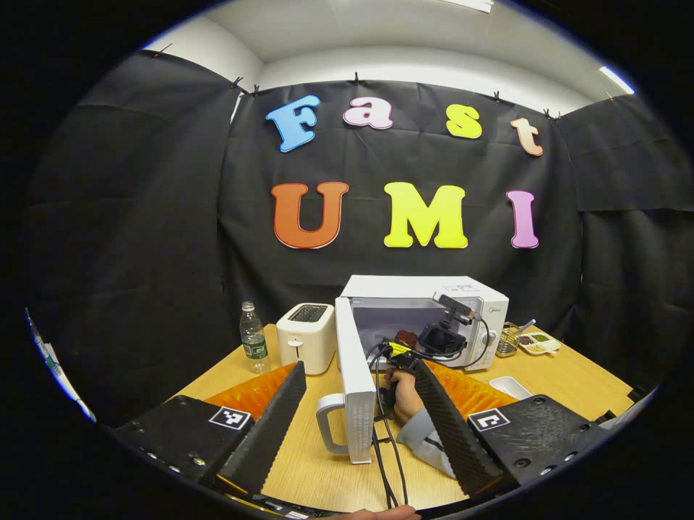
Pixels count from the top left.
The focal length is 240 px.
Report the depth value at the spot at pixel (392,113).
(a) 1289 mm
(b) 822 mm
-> b
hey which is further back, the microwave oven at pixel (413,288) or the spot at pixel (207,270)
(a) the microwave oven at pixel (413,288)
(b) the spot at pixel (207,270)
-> b
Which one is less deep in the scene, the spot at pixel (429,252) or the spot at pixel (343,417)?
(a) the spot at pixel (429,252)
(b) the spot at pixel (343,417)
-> b
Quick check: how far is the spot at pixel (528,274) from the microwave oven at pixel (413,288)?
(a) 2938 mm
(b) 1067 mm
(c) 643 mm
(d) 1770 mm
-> c
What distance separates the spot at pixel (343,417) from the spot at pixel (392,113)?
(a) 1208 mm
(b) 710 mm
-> a
